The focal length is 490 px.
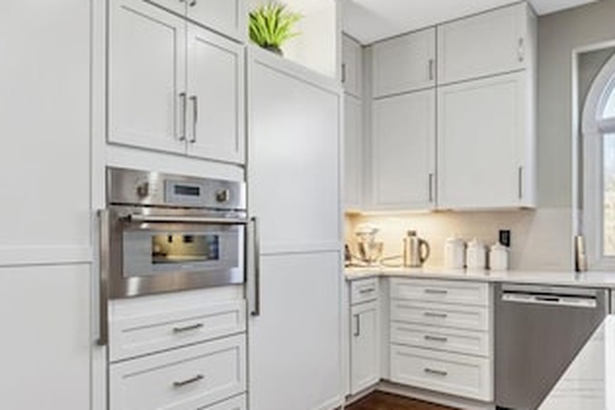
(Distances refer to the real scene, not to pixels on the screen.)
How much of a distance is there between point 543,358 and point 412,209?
1.28 meters

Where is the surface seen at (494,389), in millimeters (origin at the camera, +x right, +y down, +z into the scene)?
(1099, 1104, 2955)

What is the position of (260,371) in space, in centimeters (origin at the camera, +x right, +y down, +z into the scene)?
(-23, 81, 234)

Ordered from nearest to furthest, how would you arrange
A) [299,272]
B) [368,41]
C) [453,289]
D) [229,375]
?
[229,375] → [299,272] → [453,289] → [368,41]

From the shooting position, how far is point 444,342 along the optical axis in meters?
3.13

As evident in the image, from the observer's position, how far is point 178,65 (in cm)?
199

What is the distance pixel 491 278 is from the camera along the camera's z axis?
9.73 feet

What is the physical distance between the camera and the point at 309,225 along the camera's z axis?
2.71 meters

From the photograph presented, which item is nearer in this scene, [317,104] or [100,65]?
[100,65]

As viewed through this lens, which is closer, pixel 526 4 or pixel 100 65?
pixel 100 65

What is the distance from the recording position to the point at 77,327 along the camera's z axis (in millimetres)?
1583

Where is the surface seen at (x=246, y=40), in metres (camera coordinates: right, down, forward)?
(-0.29, -0.76, 2.34)

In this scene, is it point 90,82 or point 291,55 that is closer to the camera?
point 90,82

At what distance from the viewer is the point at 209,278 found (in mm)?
2100

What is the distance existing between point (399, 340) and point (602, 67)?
2265 millimetres

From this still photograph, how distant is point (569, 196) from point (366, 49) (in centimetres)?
179

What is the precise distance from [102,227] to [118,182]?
177 mm

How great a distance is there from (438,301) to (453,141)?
1102mm

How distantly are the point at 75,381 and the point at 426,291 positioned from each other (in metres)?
2.25

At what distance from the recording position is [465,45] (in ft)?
11.4

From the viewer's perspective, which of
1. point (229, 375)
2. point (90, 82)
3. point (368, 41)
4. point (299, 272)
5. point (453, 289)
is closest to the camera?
point (90, 82)

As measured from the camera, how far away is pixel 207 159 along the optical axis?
2117 mm

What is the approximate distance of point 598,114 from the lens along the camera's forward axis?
3471 millimetres
